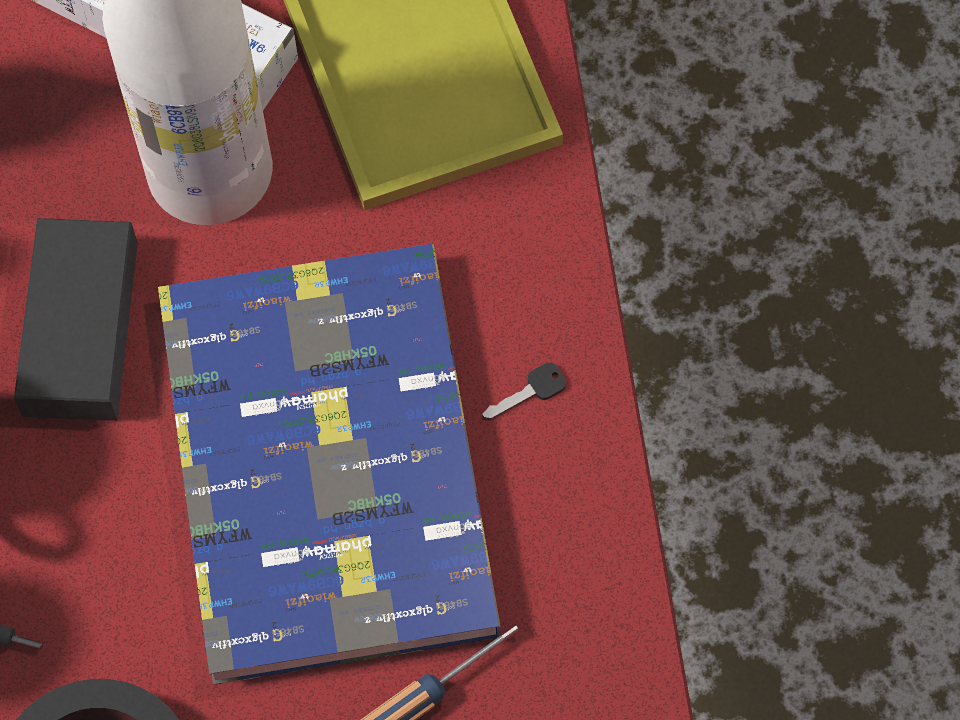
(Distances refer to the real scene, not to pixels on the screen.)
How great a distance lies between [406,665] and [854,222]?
1.17 metres

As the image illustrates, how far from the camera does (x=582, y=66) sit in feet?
9.09

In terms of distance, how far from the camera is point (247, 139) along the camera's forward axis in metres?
1.68

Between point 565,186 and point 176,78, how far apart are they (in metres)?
0.28

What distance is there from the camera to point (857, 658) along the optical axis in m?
2.54

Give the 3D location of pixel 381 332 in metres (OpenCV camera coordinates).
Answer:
(-0.057, -0.016, 1.695)

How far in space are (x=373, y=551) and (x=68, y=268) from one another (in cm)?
24.9

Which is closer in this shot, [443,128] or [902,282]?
[443,128]

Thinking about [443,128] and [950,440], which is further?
[950,440]

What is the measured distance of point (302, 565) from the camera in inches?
64.56

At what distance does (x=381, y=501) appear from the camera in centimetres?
165.4

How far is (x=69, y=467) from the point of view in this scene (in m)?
1.69

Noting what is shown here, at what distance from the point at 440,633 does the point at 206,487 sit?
15.9 cm

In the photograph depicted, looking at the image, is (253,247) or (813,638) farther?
(813,638)

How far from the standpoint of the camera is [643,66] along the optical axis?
2769 mm

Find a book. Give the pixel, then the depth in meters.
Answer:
(326, 465), 1.663 meters

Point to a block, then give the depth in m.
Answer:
[76, 319], 1.693 m

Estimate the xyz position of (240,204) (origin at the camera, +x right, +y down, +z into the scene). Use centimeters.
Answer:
(-14.2, -9.2, 173.7)

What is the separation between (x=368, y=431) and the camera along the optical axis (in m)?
1.67
